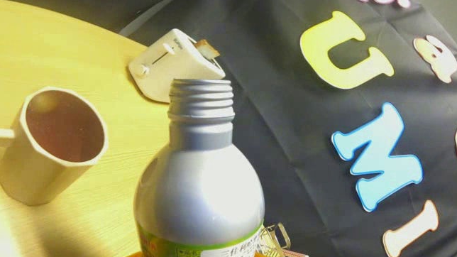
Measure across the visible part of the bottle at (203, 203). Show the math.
True size ≈ 5.6 cm
Endpoints: (135, 217), (263, 192)
Size in the image = √((263 − 135)² + (217 − 192)²) = 130 px
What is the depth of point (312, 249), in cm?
70.0
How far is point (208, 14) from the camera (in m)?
0.780
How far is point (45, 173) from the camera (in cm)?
16.5
